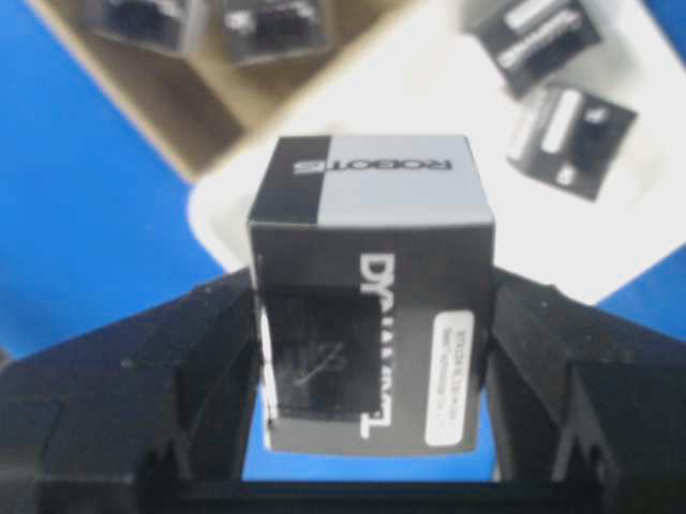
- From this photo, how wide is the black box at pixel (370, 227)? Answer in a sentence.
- The black box at pixel (370, 227) has a width of 4.4 centimetres.
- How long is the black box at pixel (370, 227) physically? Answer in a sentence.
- The longest measurement of the black box at pixel (370, 227) is around 7.0 centimetres.
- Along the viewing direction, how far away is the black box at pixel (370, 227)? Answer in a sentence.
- Seen from the camera, the black box at pixel (370, 227) lies at a depth of 12.4 centimetres.
